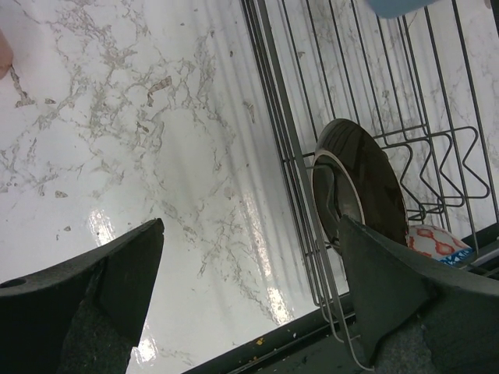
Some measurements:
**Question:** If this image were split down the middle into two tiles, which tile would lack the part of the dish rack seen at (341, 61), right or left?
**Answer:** Left.

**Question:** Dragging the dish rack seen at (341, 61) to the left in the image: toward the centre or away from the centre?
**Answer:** Toward the centre.

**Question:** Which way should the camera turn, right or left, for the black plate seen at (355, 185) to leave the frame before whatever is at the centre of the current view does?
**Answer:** Left.

